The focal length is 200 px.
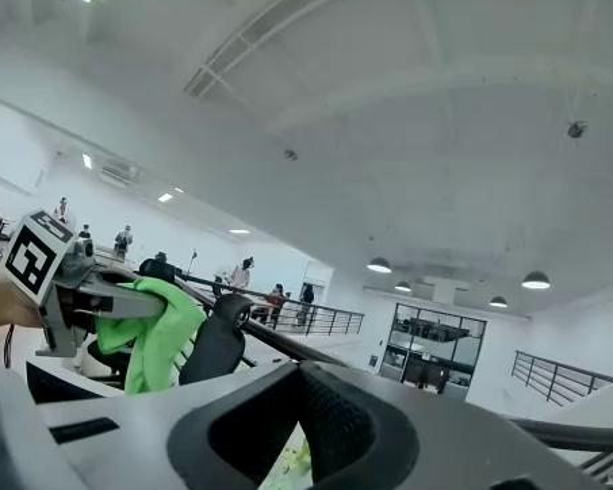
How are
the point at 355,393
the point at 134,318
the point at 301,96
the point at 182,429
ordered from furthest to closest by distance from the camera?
1. the point at 301,96
2. the point at 134,318
3. the point at 355,393
4. the point at 182,429

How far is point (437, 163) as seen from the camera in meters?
2.561

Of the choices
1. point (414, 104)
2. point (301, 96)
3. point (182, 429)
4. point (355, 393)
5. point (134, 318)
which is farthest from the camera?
point (301, 96)

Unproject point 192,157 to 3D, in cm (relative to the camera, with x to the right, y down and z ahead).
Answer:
(-166.2, -131.6, 267.9)

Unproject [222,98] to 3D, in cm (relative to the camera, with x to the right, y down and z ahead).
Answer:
(-115.3, -208.6, 243.6)

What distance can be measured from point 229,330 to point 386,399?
3.411 ft

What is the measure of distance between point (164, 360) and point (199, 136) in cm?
326.7

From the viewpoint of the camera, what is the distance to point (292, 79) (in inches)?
85.33

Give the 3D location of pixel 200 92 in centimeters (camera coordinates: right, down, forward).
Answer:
(-142.4, -212.9, 228.8)

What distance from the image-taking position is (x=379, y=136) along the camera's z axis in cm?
256.6

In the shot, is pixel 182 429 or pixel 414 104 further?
pixel 414 104

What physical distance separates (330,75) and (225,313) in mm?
2672

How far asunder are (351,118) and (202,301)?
277.1cm

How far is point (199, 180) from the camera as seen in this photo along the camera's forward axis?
2857 millimetres

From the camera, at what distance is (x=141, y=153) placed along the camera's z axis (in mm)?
2250

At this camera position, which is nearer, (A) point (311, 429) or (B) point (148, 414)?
(B) point (148, 414)

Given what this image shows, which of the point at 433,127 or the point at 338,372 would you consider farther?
the point at 433,127

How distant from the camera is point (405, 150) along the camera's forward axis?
103.11 inches

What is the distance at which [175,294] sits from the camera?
226 millimetres

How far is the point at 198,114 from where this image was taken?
246.9 centimetres

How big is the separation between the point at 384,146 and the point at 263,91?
1.820 meters

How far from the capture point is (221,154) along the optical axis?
9.384ft

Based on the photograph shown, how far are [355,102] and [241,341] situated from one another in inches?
109.68
